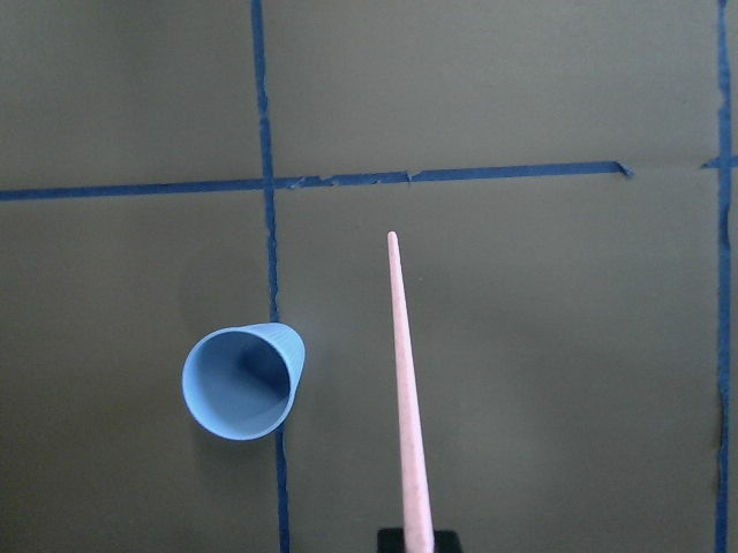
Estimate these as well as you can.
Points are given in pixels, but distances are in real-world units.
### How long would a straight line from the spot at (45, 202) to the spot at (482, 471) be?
about 18.8 in

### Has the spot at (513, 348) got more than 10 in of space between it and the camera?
yes

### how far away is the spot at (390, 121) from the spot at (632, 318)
about 10.7 in

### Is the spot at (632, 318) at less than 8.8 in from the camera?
no

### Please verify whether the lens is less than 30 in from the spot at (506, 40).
yes

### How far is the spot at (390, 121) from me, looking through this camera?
about 18.5 in

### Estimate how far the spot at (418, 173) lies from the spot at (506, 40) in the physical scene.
about 5.3 in

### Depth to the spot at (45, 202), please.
about 19.7 in

